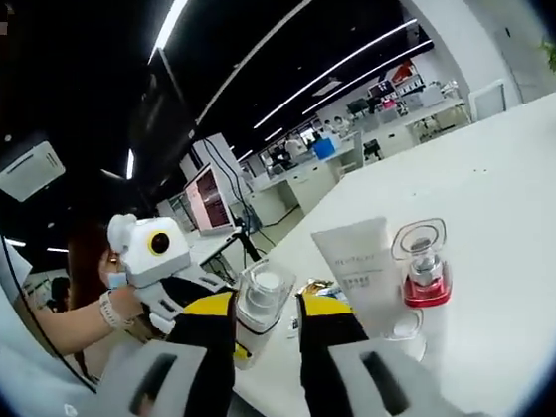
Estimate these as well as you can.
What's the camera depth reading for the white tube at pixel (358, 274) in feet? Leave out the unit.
0.5
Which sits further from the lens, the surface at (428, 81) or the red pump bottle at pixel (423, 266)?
surface at (428, 81)
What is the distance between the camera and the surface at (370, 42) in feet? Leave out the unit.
10.1
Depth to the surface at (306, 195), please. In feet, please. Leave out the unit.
10.1
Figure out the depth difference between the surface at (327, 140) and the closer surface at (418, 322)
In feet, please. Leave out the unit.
9.1
